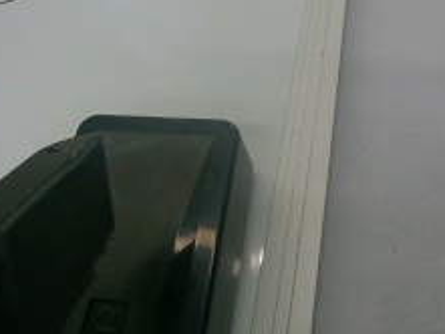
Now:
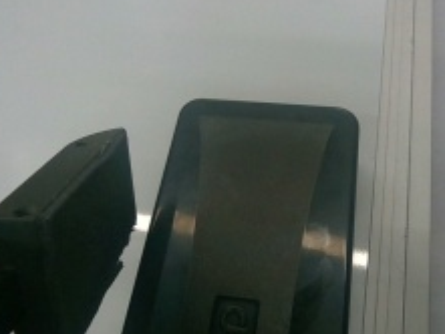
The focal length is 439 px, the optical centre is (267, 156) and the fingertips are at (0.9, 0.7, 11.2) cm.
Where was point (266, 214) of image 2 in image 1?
[144, 221]
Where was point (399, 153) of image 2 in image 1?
[300, 162]
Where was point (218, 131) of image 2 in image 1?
[110, 145]
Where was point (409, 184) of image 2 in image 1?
[306, 192]
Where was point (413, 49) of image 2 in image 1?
[322, 61]
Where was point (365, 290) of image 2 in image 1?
[257, 293]
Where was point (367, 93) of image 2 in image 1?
[275, 104]
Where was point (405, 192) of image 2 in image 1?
[302, 199]
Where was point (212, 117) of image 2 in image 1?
[106, 131]
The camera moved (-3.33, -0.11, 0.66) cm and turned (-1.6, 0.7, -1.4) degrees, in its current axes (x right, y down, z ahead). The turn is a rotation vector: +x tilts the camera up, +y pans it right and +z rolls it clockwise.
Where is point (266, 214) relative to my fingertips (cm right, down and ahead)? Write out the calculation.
Same point in image 1: (144, 221)
Lens distortion: small
Without the rotation = (144, 221) rotated by (1.6, -0.7, 1.4) degrees = (137, 206)
Shift in x = 137 - 266 = -129 px
Pixels from centre = 137 - 267 = -130 px
Depth = (focal length * move right - pixels from centre * move ahead) / shift = (439 * (-3.33) - (-130) * 0.66) / (-129) = (-1461.87 - (-85.8)) / (-129) = -1376.07 / (-129) = 10.7 cm
Right of the camera = (x - centre x) * depth / focal length = (266 - 267) * 10.7 / 439 = 0.0 cm
Down from the camera = (y - centre y) * depth / focal length = (214 - 156) * 10.7 / 439 = 1.4 cm
From the fingertips = (right, down, depth) - fingertips = (0.0, 1.4, 10.7) - (0.9, 0.7, 11.2) = (-0.9, 0.7, -0.5) cm
Between the fingers? yes
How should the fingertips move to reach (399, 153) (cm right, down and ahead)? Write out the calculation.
Same point in image 1: (300, 162)
Lens distortion: small
Without the rotation = (300, 162) rotated by (1.6, -0.7, 1.4) degrees = (295, 150)
Shift in x = 295 - 399 = -104 px
Pixels from centre = 295 - 267 = 28 px
Depth = (focal length * move right - pixels from centre * move ahead) / shift = (439 * (-3.33) - 28 * 0.66) / (-104) = (-1461.87 - 18.48) / (-104) = -1480.35 / (-104) = 14.2 cm
Right of the camera = (x - centre x) * depth / focal length = (399 - 267) * 14.2 / 439 = 4.3 cm
Down from the camera = (y - centre y) * depth / focal length = (153 - 156) * 14.2 / 439 = -0.1 cm
From the fingertips = (right, down, depth) - fingertips = (4.3, -0.1, 14.2) - (0.9, 0.7, 11.2) = (3.4, -0.8, 3.0) cm
Between the fingers? no
